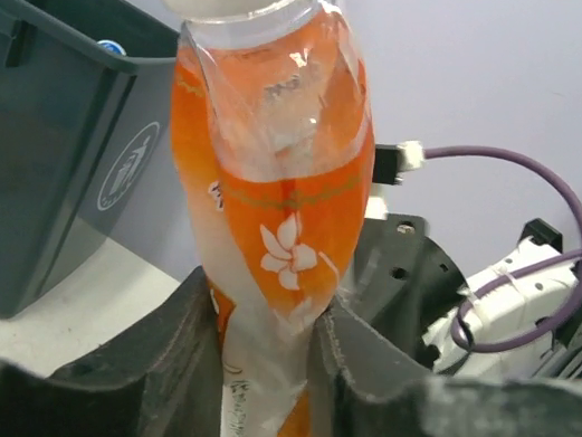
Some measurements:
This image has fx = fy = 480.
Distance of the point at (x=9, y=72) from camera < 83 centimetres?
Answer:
yes
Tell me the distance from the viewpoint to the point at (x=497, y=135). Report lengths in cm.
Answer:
The point at (x=497, y=135) sits about 69.5 centimetres away.
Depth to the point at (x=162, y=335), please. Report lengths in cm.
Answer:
Looks like 8.9 centimetres.
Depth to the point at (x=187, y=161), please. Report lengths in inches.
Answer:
Roughly 3.6 inches.
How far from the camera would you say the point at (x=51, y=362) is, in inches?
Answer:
Around 20.9 inches.
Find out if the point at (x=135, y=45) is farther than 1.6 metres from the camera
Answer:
no
